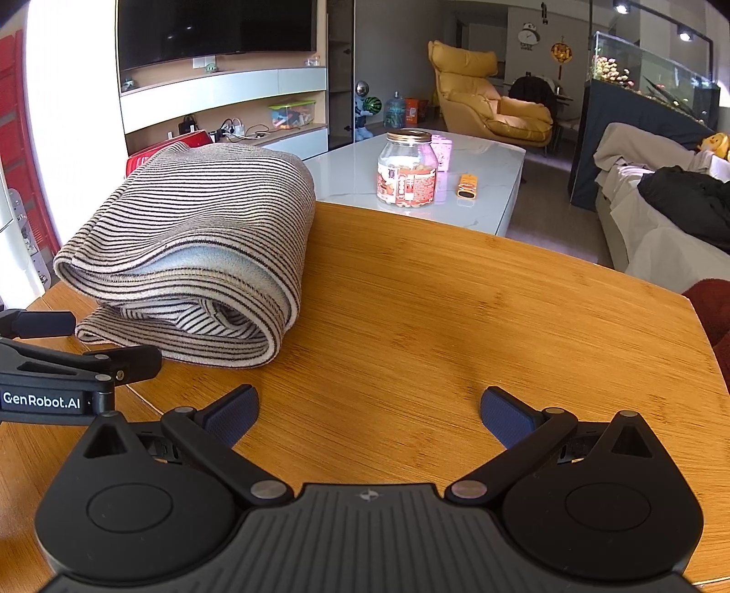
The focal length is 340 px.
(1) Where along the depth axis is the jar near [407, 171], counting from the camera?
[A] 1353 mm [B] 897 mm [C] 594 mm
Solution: C
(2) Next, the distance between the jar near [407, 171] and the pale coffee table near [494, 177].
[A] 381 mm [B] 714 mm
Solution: A
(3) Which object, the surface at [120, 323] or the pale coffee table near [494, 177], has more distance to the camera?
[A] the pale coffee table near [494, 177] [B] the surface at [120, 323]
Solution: A
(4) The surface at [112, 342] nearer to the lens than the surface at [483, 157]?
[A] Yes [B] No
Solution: A
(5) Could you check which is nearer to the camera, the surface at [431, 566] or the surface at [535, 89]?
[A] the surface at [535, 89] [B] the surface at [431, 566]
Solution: B
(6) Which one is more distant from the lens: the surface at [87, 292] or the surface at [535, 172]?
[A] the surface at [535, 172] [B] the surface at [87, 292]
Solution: A
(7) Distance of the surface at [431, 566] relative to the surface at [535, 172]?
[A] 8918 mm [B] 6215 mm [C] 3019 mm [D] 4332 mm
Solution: C
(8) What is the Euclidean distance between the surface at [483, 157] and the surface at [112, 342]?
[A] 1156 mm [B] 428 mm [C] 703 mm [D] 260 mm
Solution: A
